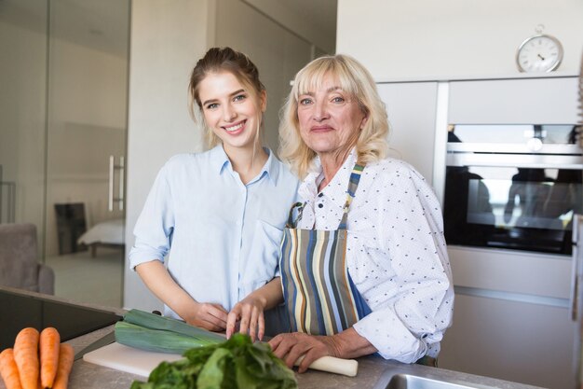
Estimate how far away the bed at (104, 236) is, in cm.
370.3
